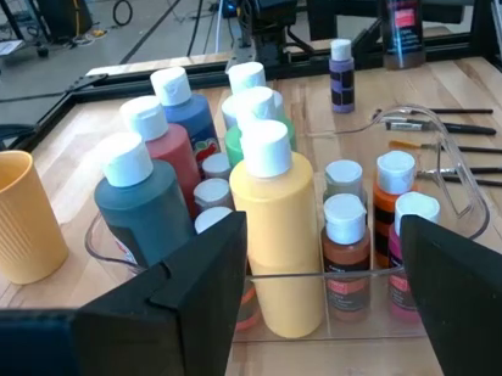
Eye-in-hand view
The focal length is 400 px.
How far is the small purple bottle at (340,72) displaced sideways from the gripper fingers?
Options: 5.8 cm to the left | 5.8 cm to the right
5.8 cm to the right
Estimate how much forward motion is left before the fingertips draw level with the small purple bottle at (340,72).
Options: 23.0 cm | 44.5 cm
44.5 cm
